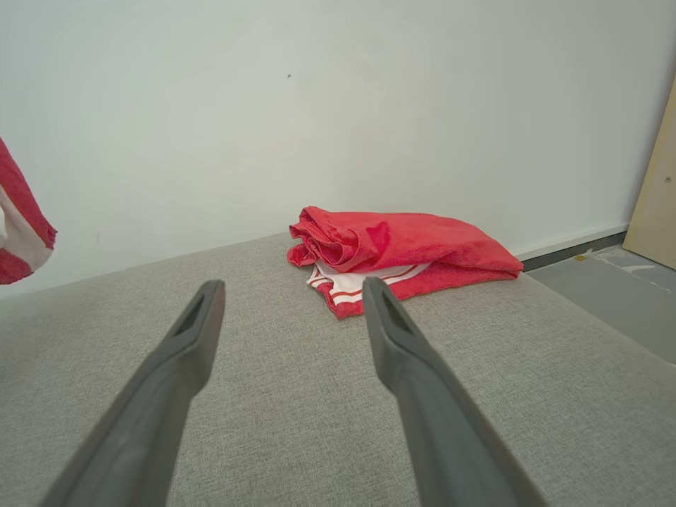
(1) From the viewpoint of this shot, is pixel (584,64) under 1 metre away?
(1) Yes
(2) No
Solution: (1) Yes
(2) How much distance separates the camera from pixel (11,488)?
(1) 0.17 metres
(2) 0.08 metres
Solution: (1) 0.17 metres
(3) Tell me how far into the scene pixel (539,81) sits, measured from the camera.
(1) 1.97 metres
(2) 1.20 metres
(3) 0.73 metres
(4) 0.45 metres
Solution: (3) 0.73 metres
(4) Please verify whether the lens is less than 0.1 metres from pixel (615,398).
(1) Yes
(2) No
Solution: (2) No
